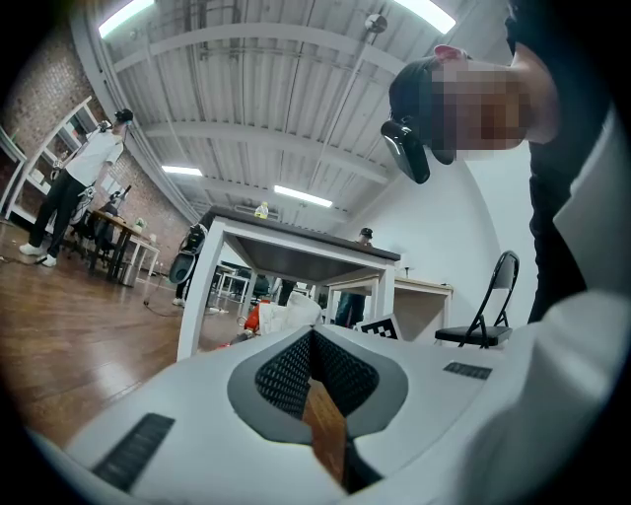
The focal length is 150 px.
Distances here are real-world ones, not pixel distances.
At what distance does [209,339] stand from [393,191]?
339.2cm

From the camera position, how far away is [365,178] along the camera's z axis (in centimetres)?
297.8

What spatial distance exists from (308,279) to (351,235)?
2.74 metres

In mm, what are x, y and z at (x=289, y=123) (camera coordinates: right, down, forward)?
(-403, -2158, 2083)

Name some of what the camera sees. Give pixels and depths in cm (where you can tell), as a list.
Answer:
- white table (295,247): 56.0 cm
- black folding chair (488,306)

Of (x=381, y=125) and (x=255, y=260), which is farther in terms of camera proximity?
(x=381, y=125)

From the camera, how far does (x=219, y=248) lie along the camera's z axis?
1.648 ft

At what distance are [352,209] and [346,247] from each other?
3.79 m

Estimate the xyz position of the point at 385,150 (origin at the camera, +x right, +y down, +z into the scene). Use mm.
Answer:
(1306, -1799, 2245)

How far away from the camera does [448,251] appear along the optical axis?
1.33 m

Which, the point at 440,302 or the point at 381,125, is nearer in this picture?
the point at 440,302

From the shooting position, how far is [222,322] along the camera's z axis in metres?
1.63

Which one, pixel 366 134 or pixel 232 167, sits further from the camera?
pixel 232 167

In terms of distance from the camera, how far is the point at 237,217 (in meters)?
0.52

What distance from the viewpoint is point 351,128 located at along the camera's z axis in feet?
6.64

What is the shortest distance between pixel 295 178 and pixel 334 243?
3.30 m

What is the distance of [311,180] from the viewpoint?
3306mm

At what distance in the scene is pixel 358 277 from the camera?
38.28 inches
